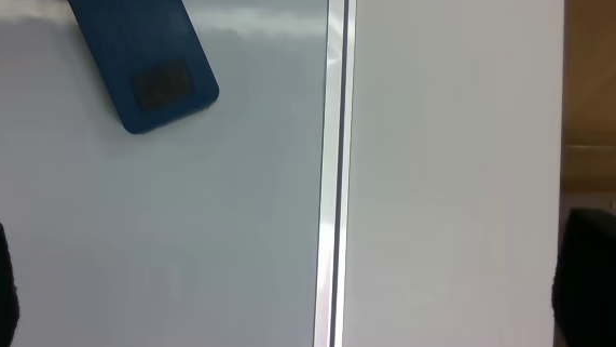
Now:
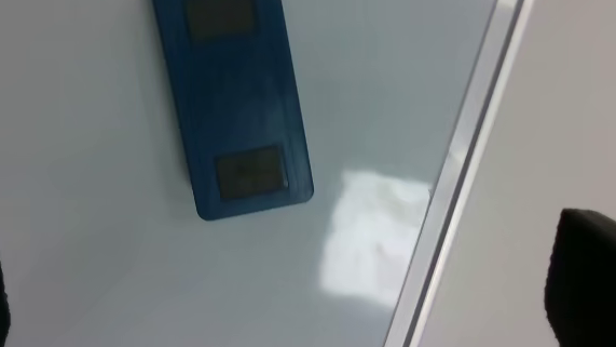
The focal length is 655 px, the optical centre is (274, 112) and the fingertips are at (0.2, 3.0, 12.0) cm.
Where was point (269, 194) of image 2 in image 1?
[182, 99]
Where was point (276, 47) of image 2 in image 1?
out of view
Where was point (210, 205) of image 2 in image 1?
[135, 119]
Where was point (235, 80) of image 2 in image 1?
[132, 9]
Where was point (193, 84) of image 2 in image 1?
[98, 19]
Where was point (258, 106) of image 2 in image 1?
[156, 27]
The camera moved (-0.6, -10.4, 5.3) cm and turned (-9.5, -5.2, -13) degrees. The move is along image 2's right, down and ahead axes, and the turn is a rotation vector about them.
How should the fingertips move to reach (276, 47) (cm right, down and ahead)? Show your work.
Same point in image 1: out of view, so can't triangulate
Estimated depth ≈ 29.0 cm
Right of the camera = (x − centre x) × depth ÷ focal length = (276 − 274) × 29.0 ÷ 655 = 0.1 cm
Down from the camera = (y − centre y) × depth ÷ focal length = (47 − 112) × 29.0 ÷ 655 = -2.9 cm
Offset = (right, down, depth) − fingertips = (0.1, -2.9, 29.0) − (0.2, 3.0, 12.0) = (-0.1, -5.9, 17.0) cm
Between the fingers? no
